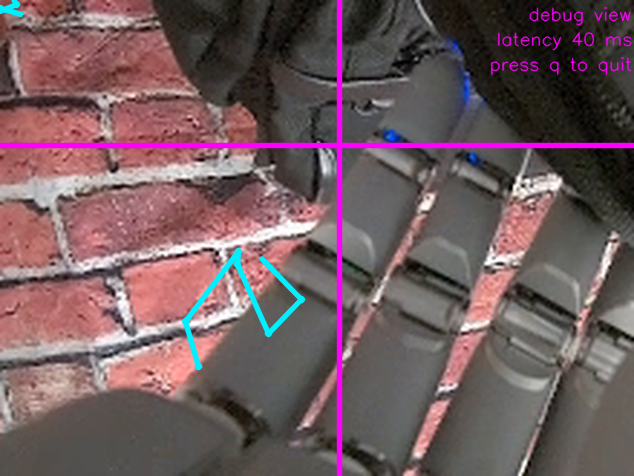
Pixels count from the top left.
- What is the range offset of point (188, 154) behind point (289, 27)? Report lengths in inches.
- 17.0 inches.
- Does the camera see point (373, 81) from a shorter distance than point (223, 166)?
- Yes.
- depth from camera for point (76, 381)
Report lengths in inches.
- 28.3 inches.
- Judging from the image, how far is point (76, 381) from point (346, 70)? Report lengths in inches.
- 20.5 inches.
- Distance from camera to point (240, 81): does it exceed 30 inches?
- No.
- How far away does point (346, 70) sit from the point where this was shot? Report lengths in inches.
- 11.8 inches.
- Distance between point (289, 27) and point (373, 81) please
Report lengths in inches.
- 1.6 inches.
